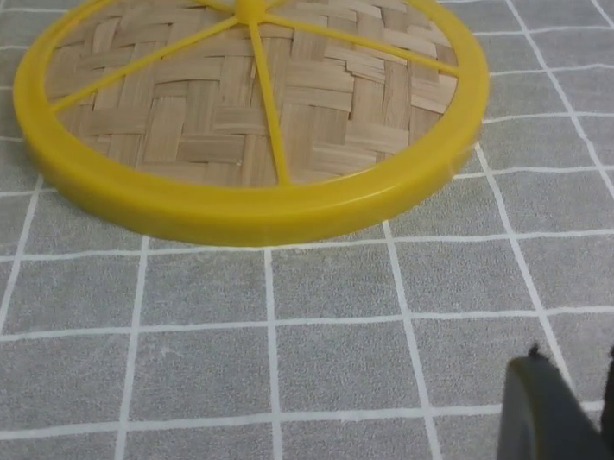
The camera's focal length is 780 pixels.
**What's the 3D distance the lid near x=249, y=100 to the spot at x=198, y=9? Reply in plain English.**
My estimate is 0.079 metres.

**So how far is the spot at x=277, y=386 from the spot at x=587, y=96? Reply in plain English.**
Estimated: 0.226 metres.

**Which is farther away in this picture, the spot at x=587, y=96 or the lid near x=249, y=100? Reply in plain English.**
The spot at x=587, y=96 is the more distant one.

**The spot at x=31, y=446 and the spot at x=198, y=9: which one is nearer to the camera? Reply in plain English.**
The spot at x=31, y=446 is the nearer one.

